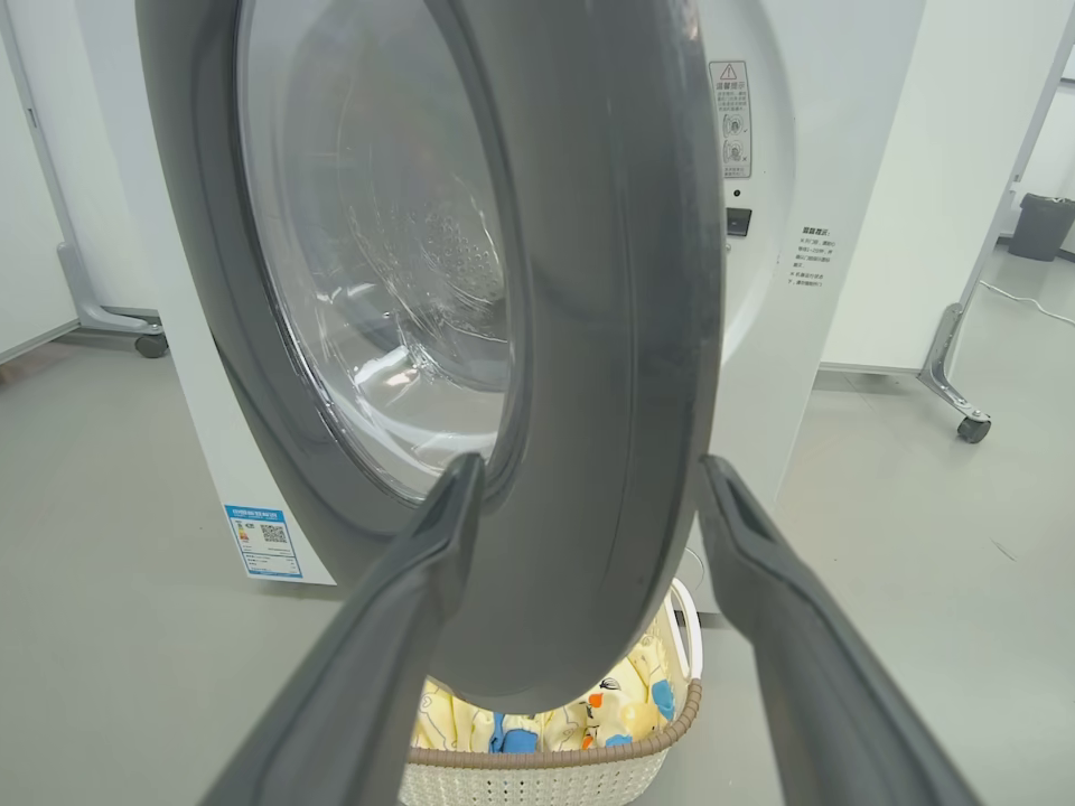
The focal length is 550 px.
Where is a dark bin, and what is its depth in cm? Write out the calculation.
Position in the image: (1041, 225)
Endpoints: (1036, 260), (1055, 198)
Size in the image = √((1055 − 1036)² + (260 − 198)²) = 65 px
True size ≈ 27.9 cm
Depth = focal length × true size / size in the image = 550 × 27.9 / 65 = 236.1 cm
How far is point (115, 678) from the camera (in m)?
0.540
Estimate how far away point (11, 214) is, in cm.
95.4
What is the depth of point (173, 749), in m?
0.488
